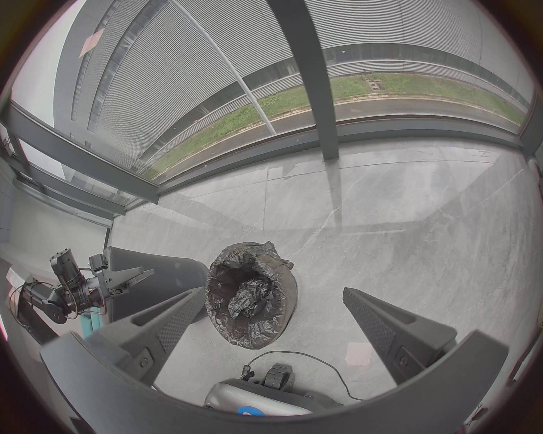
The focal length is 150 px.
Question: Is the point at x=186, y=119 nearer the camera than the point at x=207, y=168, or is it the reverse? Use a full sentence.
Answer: Between the point at x=207, y=168 and the point at x=186, y=119, the nearer to the camera turns out to be the point at x=186, y=119.

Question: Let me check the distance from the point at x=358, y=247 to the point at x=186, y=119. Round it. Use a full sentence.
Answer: The actual distance between the point at x=358, y=247 and the point at x=186, y=119 is close to 86cm.

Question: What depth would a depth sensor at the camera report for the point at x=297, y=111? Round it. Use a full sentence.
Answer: The distance from the camera to the point at x=297, y=111 is 51cm.

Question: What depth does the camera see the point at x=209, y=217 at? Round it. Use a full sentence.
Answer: The range from the camera to the point at x=209, y=217 is 77cm.

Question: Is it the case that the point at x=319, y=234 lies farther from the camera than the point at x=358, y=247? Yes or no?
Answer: Yes

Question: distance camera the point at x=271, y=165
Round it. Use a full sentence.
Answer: The estimated depth of the point at x=271, y=165 from the camera is 67cm.

